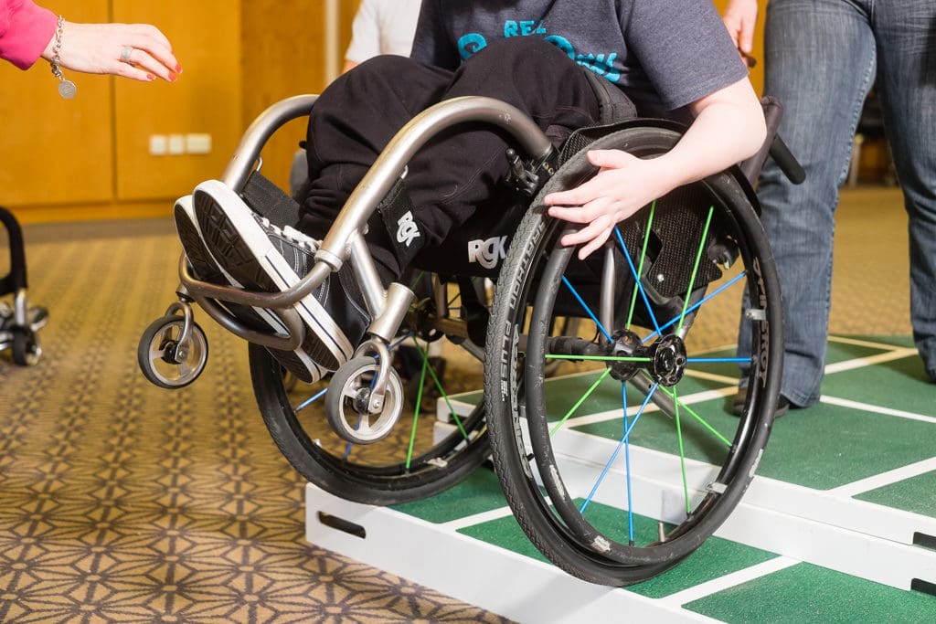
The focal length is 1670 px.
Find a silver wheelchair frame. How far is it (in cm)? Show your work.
Position in the image: (347, 225)
Edges: (196, 374), (491, 99)
Apparent size = sqrt((491 - 196)^2 + (374 - 99)^2) = 403 px
Physical size: about 45.5 cm
Depth = focal length * physical size / apparent size = 1670 * 45.5 / 403 = 188.5 cm
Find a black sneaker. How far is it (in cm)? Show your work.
Position in the image: (281, 271)
Edges: (195, 189), (357, 343)
Apparent size = sqrt((357 - 195)^2 + (343 - 189)^2) = 224 px
Physical size: about 24.9 cm
Depth = focal length * physical size / apparent size = 1670 * 24.9 / 224 = 185.6 cm
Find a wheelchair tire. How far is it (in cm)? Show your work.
Position in the image: (631, 377)
Edges: (597, 579), (668, 130)
Apparent size = sqrt((668 - 597)^2 + (579 - 130)^2) = 455 px
Physical size: about 61.6 cm
Depth = focal length * physical size / apparent size = 1670 * 61.6 / 455 = 226.1 cm
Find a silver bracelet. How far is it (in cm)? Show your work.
Position in the image: (57, 64)
Edges: (59, 15), (67, 100)
Apparent size = sqrt((67 - 59)^2 + (100 - 15)^2) = 85 px
Physical size: about 10.0 cm
Depth = focal length * physical size / apparent size = 1670 * 10.0 / 85 = 196.5 cm
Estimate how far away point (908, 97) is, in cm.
279.6
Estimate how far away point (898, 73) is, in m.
2.78
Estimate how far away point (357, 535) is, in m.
2.48
